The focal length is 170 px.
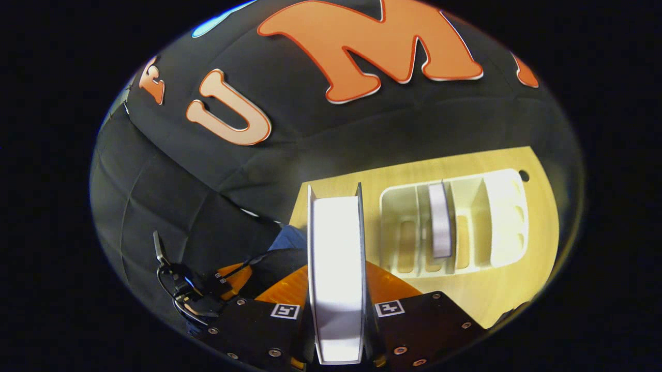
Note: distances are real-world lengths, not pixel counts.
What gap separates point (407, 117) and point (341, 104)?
0.535ft

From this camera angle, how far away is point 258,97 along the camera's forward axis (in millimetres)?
299

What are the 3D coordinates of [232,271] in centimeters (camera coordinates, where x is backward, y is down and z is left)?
(-25.5, 18.9, 20.4)

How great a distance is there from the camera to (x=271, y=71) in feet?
0.752

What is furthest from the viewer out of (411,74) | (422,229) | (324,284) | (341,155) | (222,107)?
(341,155)

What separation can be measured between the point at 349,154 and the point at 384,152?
0.384ft

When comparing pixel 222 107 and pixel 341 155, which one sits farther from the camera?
pixel 341 155

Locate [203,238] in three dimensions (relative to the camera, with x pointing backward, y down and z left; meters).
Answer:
(-0.674, 0.303, 0.713)

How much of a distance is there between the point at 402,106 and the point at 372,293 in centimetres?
38.5

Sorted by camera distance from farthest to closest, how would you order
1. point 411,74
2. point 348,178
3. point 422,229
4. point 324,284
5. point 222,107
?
point 348,178, point 422,229, point 222,107, point 411,74, point 324,284

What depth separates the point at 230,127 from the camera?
39.1cm

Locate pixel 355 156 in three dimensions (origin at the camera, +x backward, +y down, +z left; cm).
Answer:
(-56.1, -13.2, -8.1)

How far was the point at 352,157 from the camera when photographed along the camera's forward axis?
0.565 m

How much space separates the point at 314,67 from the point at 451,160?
1.880 feet

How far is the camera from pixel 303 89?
281mm

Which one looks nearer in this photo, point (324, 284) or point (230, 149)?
point (324, 284)

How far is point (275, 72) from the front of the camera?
0.764 ft

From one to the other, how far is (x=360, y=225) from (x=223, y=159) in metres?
0.629

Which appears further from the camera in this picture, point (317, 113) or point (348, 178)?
point (348, 178)

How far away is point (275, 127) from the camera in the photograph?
0.407m

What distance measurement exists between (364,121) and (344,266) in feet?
1.232

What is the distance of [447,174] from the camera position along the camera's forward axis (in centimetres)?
48.6

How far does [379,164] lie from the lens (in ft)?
1.969
